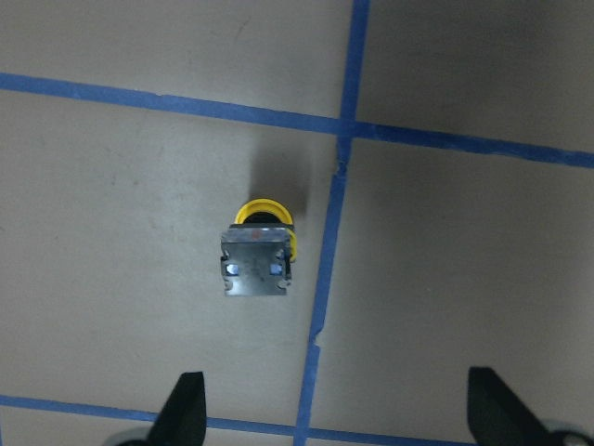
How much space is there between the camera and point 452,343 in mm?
324

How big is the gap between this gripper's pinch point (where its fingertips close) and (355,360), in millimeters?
176

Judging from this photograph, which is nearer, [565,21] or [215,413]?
[565,21]

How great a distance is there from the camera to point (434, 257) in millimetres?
303

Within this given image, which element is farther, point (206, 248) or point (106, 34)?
point (206, 248)

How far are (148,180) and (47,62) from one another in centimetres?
9.1

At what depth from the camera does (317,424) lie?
344 millimetres

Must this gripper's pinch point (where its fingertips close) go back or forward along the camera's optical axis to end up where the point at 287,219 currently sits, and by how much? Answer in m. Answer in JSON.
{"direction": "forward", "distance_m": 0.127}

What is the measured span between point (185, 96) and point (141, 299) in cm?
14.6

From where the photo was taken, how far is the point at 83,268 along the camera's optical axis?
0.30 m

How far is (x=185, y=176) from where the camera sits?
0.28 metres

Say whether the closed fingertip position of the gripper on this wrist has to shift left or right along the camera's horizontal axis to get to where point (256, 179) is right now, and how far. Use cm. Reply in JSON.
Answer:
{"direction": "left", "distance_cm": 4.1}

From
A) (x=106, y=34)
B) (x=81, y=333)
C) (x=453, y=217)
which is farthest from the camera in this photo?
(x=81, y=333)

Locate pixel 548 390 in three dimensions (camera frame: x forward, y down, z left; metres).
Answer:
(0.337, 0.131, -0.195)

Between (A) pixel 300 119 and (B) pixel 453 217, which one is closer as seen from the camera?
(A) pixel 300 119

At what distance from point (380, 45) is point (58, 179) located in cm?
22.4

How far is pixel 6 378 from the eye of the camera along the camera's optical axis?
32.8cm

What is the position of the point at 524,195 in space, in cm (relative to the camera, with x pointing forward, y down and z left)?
(29.0, -2.0, -15.2)

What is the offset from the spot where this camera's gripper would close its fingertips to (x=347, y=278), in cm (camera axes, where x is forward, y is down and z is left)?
(14.7, -1.9, -2.2)

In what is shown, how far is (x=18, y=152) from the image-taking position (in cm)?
27.8

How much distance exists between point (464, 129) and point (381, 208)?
0.238 ft

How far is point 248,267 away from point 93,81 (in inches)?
6.15

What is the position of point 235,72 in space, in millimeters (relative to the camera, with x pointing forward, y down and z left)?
(265, -94, 40)

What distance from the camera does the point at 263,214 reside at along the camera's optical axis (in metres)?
0.27

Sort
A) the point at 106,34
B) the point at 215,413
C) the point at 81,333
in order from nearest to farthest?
the point at 106,34, the point at 81,333, the point at 215,413

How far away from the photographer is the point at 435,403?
1.115 ft

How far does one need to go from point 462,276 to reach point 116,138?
253mm
